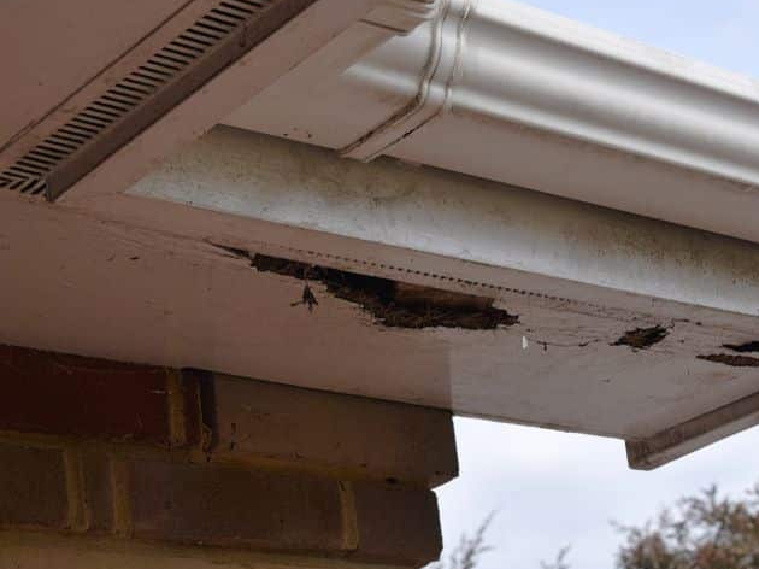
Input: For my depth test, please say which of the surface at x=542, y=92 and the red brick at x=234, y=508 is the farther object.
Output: The red brick at x=234, y=508 is the farther one.
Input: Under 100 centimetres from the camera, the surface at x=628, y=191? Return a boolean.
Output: false
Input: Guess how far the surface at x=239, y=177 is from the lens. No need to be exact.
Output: 194 centimetres or so.
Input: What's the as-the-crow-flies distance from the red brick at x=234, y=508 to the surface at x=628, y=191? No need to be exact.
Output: ~53 centimetres
